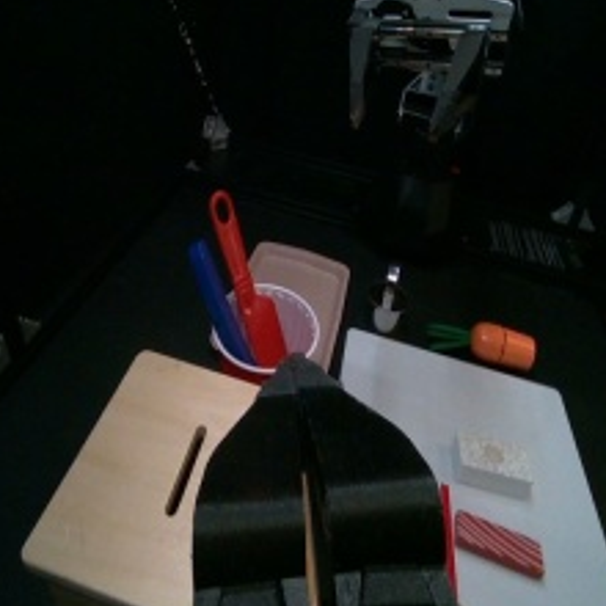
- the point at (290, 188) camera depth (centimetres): 84
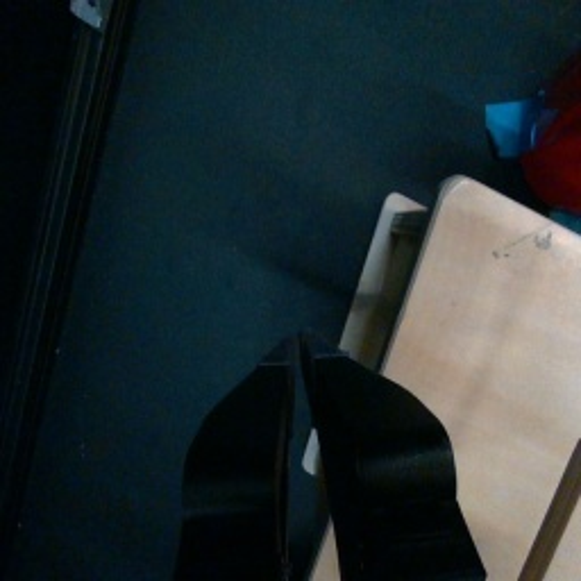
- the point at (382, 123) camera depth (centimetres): 25
